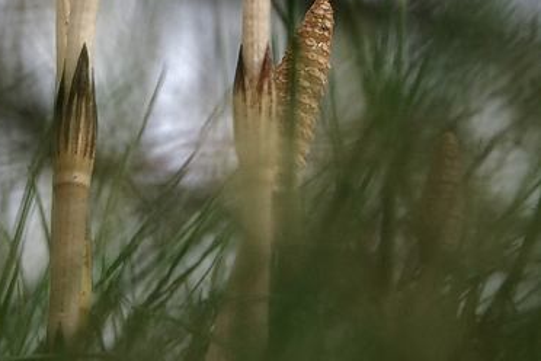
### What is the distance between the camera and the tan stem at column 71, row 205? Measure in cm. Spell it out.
twenty-five centimetres

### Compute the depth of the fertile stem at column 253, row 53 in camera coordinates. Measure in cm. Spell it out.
twenty-six centimetres

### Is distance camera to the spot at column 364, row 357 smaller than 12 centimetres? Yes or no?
no

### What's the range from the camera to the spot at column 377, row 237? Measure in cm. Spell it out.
twenty-one centimetres

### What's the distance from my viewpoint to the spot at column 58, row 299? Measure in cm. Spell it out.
twenty-four centimetres

